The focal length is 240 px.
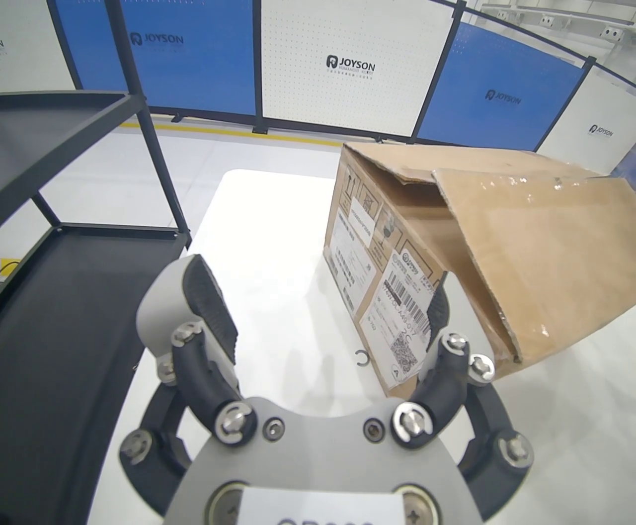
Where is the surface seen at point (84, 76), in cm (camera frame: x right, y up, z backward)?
(-188.0, 147.0, -166.9)

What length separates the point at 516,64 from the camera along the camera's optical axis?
1.85m

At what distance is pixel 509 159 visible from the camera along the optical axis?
0.870 feet

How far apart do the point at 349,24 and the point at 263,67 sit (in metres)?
0.72

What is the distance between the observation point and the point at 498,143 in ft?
7.91

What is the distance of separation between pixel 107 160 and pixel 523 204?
7.231 ft

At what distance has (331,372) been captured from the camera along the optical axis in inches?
9.91

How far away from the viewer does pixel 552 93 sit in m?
2.02

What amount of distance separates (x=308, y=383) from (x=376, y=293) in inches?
4.59

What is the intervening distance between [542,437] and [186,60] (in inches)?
104.71

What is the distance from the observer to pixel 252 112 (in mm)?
2070

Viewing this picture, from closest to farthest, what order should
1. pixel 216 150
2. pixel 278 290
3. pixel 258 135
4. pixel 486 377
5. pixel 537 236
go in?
pixel 486 377, pixel 537 236, pixel 278 290, pixel 216 150, pixel 258 135

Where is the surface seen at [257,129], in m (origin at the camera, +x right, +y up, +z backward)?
(-0.603, 1.240, -2.158)

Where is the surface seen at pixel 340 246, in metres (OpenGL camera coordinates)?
(0.022, 0.021, -0.293)

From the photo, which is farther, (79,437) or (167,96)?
(167,96)

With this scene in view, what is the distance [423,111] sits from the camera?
2.16m

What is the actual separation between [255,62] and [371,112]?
106.2 cm

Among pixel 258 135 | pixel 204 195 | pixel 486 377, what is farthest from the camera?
pixel 258 135

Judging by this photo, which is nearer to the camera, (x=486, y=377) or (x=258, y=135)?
(x=486, y=377)

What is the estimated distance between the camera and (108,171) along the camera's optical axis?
144.0 cm

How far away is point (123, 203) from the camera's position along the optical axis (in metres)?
1.26

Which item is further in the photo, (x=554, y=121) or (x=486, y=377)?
(x=554, y=121)

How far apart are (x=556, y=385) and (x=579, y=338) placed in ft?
0.77
